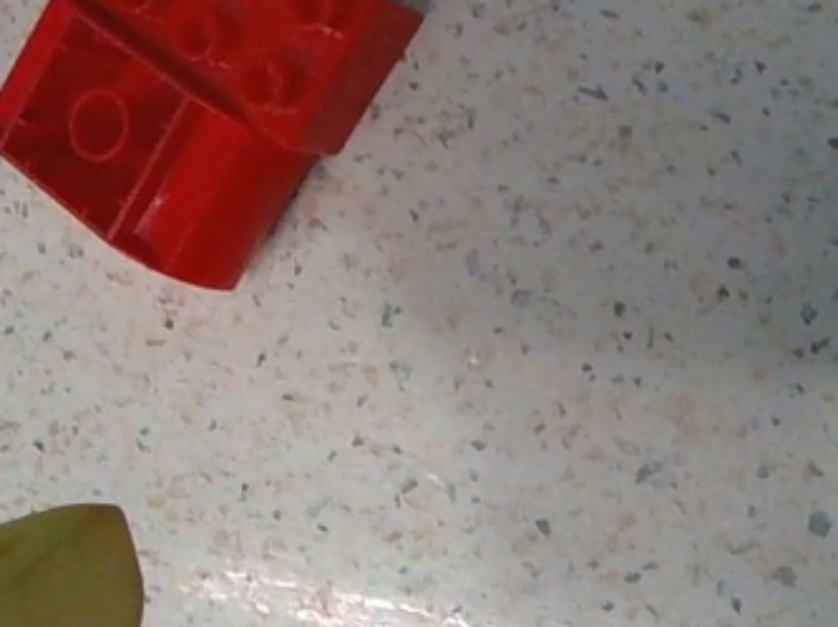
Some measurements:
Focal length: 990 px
Question: To come at the red lego seen at x=212, y=54 from its side facing the gripper, should you approach it from its right or left, in the camera's view?
[1] left
[2] right
Answer: 2

Question: To push the red lego seen at x=212, y=54 aside, should the gripper travel along the left or right part of the frame?
[1] left
[2] right
Answer: 1

